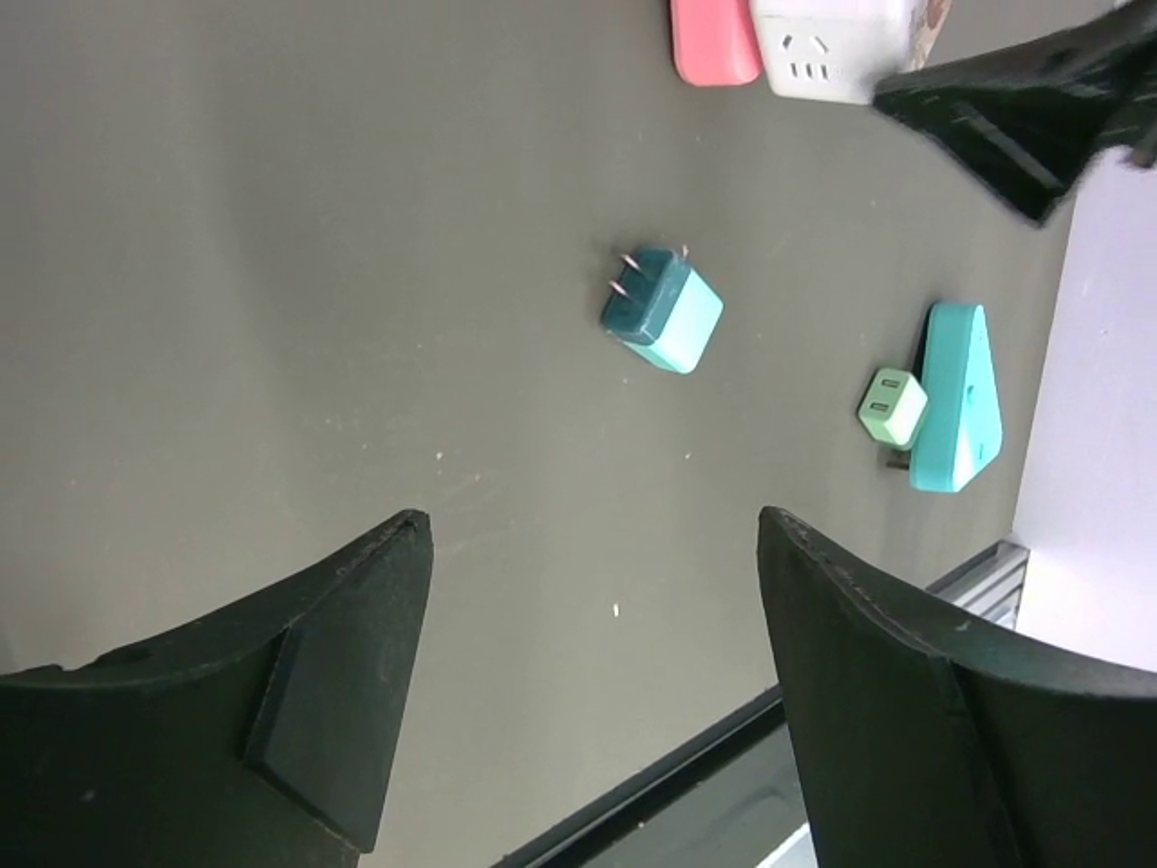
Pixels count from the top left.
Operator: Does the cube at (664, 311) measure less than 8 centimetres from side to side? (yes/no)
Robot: Yes.
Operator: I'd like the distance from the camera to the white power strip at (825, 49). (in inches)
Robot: I'd estimate 10.4 inches.
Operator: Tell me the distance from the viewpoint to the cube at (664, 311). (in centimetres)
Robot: It's about 30.6 centimetres away.
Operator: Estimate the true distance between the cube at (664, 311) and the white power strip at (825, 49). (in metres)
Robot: Around 0.116 metres, point to point.
